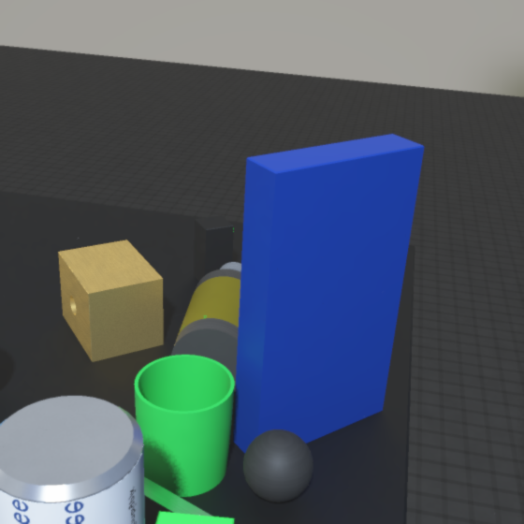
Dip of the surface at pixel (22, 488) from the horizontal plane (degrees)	45
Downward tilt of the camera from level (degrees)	26
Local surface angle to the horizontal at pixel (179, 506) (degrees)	0
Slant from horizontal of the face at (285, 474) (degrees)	63
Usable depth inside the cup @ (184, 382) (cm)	5.9
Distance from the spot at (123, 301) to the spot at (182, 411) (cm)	16.5
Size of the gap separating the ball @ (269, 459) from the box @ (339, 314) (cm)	0.5
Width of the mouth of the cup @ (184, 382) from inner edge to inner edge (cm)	5.6
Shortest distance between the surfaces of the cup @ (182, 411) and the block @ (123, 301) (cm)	10.7
